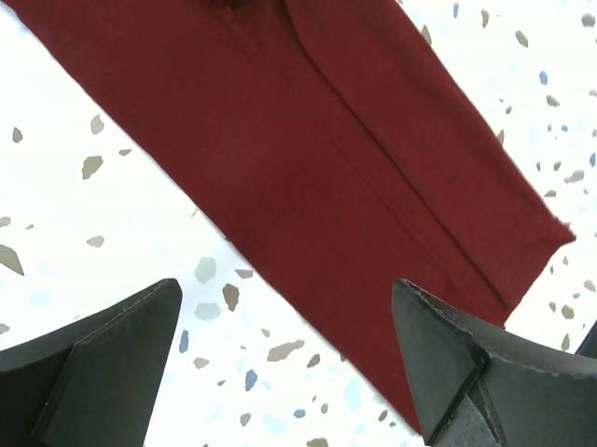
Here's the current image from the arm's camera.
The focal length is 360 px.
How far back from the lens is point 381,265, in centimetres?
Estimated at 30.4 cm.
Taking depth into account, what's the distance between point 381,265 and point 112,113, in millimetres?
Best guess: 233 mm.
